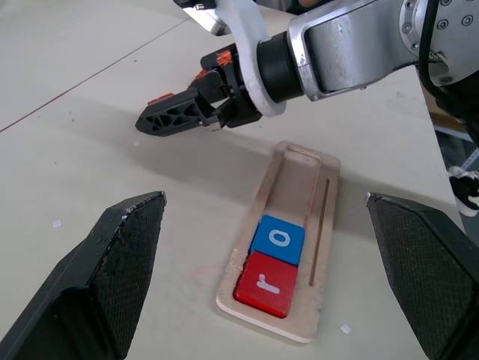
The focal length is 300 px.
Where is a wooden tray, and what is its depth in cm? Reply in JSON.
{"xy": [296, 217], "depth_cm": 21.9}
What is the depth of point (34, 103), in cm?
25.4
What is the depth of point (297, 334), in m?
0.16
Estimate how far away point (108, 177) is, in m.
0.21
